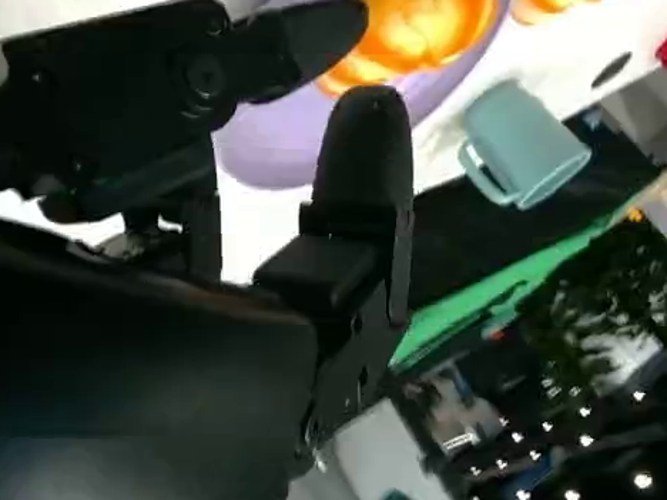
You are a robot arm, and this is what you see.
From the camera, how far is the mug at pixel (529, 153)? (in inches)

Roughly 18.6 in.

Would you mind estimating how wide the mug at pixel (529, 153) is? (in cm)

Maybe 10.9 cm.

